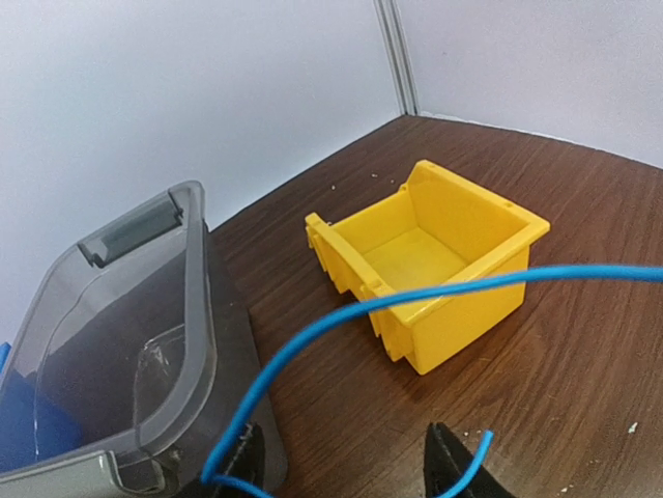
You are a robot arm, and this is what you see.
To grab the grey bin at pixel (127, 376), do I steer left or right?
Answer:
Left.
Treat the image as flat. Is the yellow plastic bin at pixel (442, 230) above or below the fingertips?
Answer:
Above.
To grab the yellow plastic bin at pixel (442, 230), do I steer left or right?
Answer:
Right.
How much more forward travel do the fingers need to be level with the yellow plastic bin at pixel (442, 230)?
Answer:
23.3 centimetres.
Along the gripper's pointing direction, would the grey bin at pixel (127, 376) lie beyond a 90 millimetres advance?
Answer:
Yep.
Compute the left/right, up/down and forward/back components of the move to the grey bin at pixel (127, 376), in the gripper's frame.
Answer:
Left by 20.6 centimetres, down by 12.9 centimetres, forward by 14.3 centimetres.
